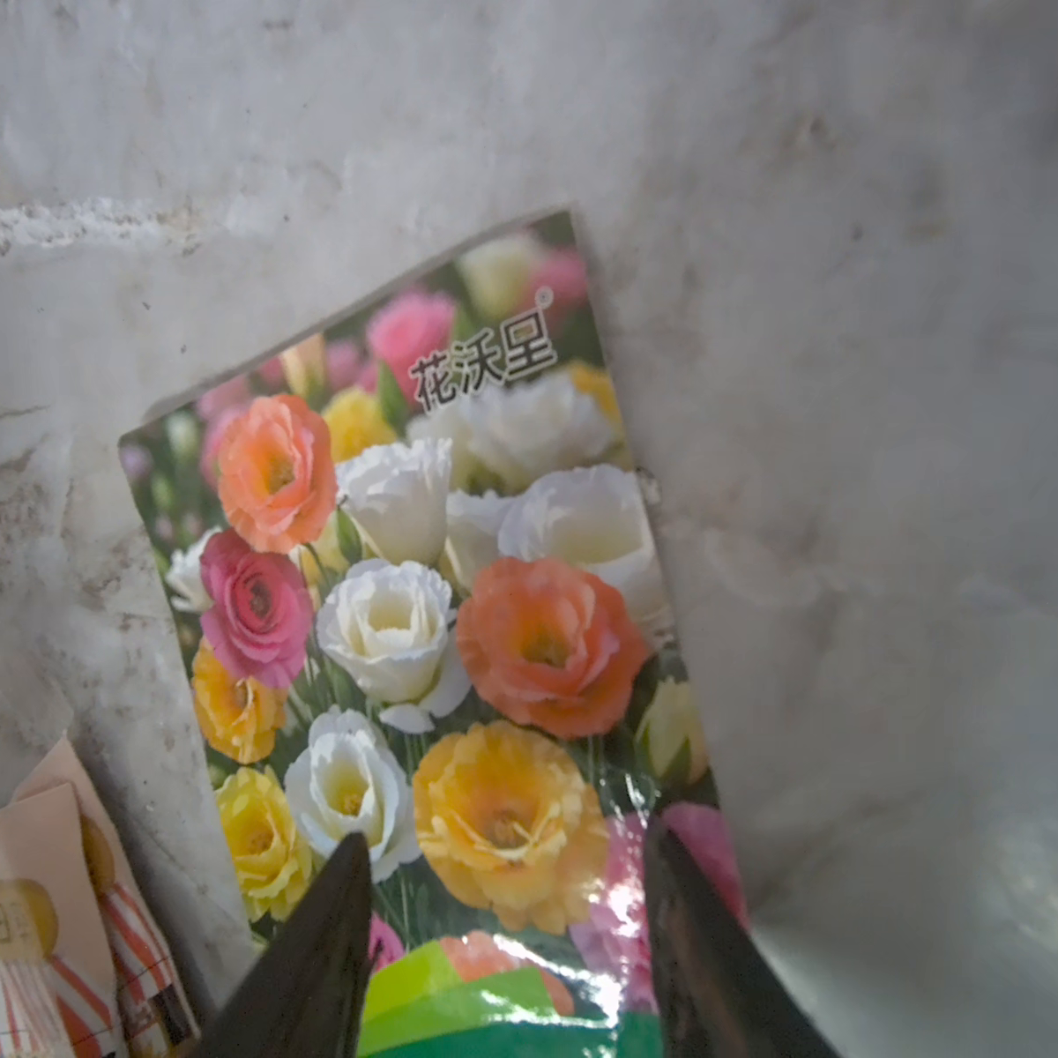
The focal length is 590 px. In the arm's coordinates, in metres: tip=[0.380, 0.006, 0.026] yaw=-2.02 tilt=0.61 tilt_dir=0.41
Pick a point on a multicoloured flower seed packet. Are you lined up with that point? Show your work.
Multicoloured flower seed packet: at (408, 597)
Where the gripper would land, going straight down: (537, 833)
Error right in the image ≈ -0.027 m
Error up in the image ≈ 0.036 m
Image right, in the arm's axes = (cos(yaw), sin(yaw)) = (cos(-2.02), sin(-2.02)) = (-0.434, -0.901)
Image up, in the arm's axes = (-sin(yaw), cos(yaw)) = (0.901, -0.434)
Move = error right × image right + error up × image up = -0.027 × (-0.434, -0.901) + 0.036 × (0.901, -0.434) = (0.044, 0.009) m
New position = tip + move = (0.380, 0.006) + (0.044, 0.009) = (0.424, 0.015) m
Distance to move = √(0.044² + 0.009²) = 0.045 m
Lined up (within 0.02 m)? 0.045 ≥ 0.02, so no
